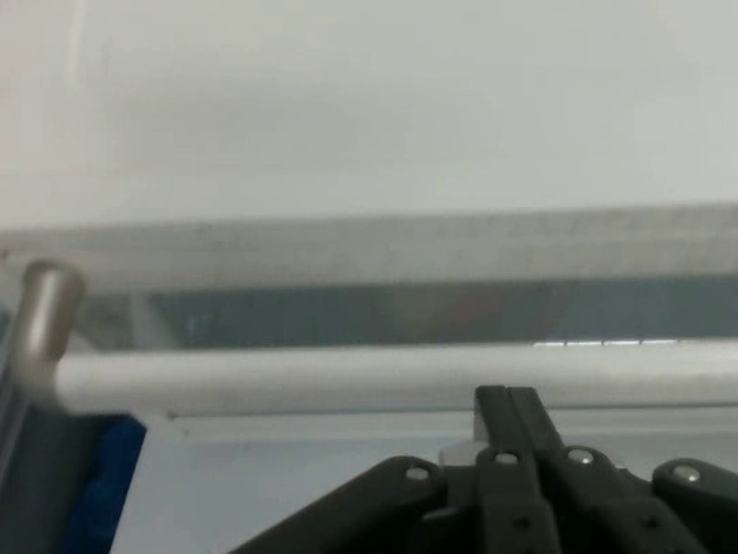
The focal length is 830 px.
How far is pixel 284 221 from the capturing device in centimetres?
28.5

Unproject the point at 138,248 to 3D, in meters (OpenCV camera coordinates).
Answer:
(-0.083, -0.010, 0.302)

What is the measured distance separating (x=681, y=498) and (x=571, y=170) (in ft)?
0.549

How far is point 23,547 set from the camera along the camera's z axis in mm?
768

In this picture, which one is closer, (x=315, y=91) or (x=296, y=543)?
(x=296, y=543)

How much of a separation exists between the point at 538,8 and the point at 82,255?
191 millimetres

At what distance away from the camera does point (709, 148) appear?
28.0cm

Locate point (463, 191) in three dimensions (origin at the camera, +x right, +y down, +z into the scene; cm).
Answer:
(3.2, -2.9, 28.2)

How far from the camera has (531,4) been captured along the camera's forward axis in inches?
12.22

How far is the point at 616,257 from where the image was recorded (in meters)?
0.300

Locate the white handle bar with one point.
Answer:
[344,373]

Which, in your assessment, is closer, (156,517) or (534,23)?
(534,23)

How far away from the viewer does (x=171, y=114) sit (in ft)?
1.002

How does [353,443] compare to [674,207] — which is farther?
[353,443]

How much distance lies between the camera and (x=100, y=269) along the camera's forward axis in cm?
31.5

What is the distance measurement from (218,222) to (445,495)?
0.581ft

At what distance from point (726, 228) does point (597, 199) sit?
47 mm

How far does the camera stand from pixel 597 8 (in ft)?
1.007
